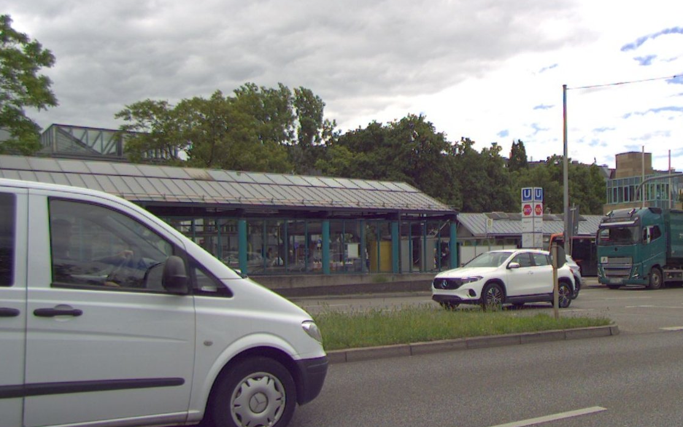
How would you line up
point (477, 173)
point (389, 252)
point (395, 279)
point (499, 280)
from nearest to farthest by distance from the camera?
point (499, 280)
point (395, 279)
point (389, 252)
point (477, 173)

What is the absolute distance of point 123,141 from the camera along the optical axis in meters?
33.6

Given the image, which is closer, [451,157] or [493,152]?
[451,157]

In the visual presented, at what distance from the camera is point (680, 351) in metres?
8.11

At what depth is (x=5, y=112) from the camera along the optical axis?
26775mm

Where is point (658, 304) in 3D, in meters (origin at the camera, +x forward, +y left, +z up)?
(15.54, -8.47, -2.31)

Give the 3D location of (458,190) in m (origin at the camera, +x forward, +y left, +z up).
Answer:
(66.31, -13.00, 2.40)

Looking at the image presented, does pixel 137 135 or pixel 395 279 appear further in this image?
pixel 137 135

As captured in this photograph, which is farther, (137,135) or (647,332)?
(137,135)

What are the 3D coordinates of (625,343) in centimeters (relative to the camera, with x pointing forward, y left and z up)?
(879, -429, -187)

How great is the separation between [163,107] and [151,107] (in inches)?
23.3

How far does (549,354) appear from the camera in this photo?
7695 millimetres

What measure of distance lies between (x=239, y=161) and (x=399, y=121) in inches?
1273

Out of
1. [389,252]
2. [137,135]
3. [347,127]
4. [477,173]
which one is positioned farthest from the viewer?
[347,127]

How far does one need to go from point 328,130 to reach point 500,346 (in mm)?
64552

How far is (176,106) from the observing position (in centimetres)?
3131

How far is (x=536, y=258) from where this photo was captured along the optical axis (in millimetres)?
15961

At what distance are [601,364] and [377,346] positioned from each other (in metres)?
2.82

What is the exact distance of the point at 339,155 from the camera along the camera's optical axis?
6449 cm

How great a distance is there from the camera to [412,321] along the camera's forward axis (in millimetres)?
9517

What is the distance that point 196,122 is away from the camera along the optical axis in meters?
32.5

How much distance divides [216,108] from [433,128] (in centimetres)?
3597

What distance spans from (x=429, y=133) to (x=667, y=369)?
191 feet
